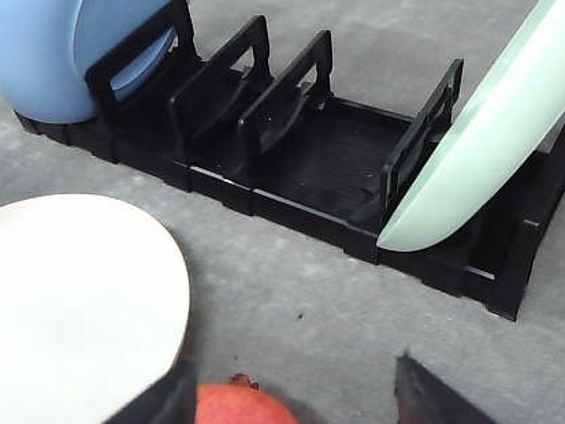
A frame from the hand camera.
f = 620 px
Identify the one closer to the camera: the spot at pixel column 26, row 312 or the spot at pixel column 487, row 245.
The spot at pixel column 487, row 245
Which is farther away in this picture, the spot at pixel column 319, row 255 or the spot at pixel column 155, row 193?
The spot at pixel column 155, row 193
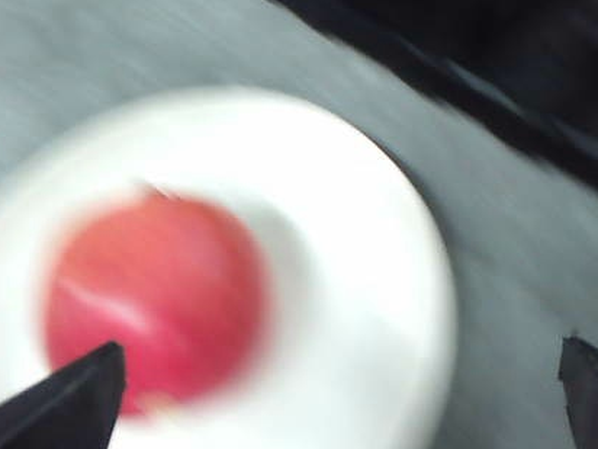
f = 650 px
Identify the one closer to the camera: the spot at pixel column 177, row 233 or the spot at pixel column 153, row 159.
The spot at pixel column 177, row 233
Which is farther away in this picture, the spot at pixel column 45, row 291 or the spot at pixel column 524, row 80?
The spot at pixel column 524, row 80
